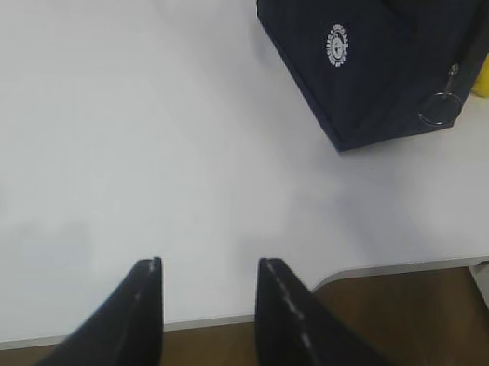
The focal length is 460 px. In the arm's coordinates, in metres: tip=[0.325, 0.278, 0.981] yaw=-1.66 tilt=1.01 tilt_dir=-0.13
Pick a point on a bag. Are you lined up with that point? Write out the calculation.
Bag: pixel (379, 56)
Where the gripper would land if lowered vertically: below the picture
Offset right in the picture ≈ 0.124 m
Offset up in the picture ≈ 0.214 m
Picture right, in the arm's axes = (cos(yaw), sin(yaw)) = (cos(-1.66), sin(-1.66)) = (-0.089, -0.996)
Picture up, in the arm's axes = (-sin(yaw), cos(yaw)) = (0.996, -0.089)
Move = offset right × picture right + offset up × picture up = 0.124 × (-0.089, -0.996) + 0.214 × (0.996, -0.089) = (0.202, -0.143) m
Target = tip + move = (0.325, 0.278) + (0.202, -0.143) = (0.527, 0.135) m
Distance to move = √(0.202² + (-0.143)²) = 0.247 m
Lined up (within 0.02 m)? 0.247 ≥ 0.02, so no
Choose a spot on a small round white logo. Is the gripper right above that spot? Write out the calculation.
Small round white logo: pixel (334, 46)
Where the gripper would land if lowered vertically: below the picture
Offset right in the picture ≈ 0.107 m
Offset up in the picture ≈ 0.253 m
Picture right, in the arm's axes = (cos(yaw), sin(yaw)) = (cos(-1.66), sin(-1.66)) = (-0.089, -0.996)
Picture up, in the arm's axes = (-sin(yaw), cos(yaw)) = (0.996, -0.089)
Move = offset right × picture right + offset up × picture up = 0.107 × (-0.089, -0.996) + 0.253 × (0.996, -0.089) = (0.242, -0.129) m
Target = tip + move = (0.325, 0.278) + (0.242, -0.129) = (0.567, 0.149) m
Distance to move = √(0.242² + (-0.129)²) = 0.274 m
Lined up (within 0.02 m)? 0.274 ≥ 0.02, so no
